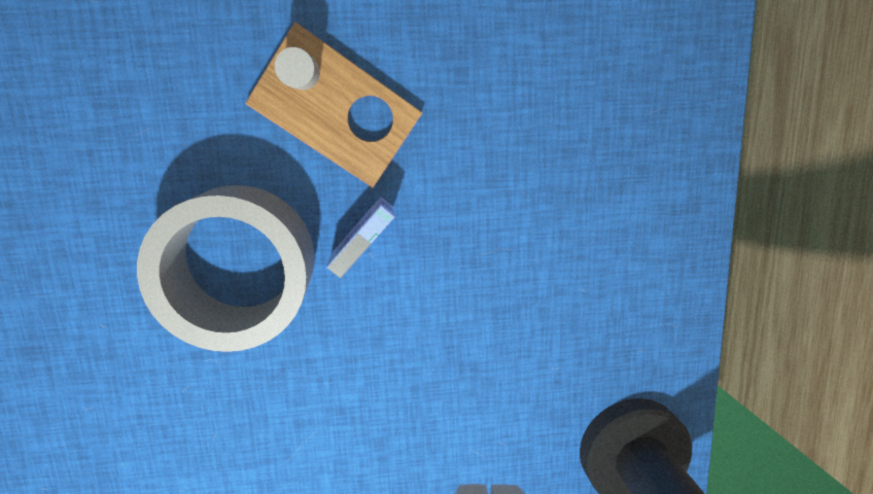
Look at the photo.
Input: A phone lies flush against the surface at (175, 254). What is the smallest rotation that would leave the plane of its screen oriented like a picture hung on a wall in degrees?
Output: 0
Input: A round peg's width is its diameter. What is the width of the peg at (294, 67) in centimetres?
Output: 2.3
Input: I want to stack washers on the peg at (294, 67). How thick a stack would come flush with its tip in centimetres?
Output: 3.5
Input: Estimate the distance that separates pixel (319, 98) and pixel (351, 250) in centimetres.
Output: 10.2
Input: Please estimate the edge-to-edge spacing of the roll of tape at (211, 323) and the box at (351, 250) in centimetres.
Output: 1.2
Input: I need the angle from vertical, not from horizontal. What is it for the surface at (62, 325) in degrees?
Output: 90
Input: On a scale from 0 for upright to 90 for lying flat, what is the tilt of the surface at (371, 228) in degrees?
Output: 89
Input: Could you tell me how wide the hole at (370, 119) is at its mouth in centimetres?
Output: 3.1
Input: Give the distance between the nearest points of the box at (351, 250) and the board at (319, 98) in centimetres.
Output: 0.9
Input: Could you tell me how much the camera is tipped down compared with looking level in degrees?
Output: 75
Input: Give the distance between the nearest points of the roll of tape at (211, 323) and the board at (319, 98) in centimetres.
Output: 4.3
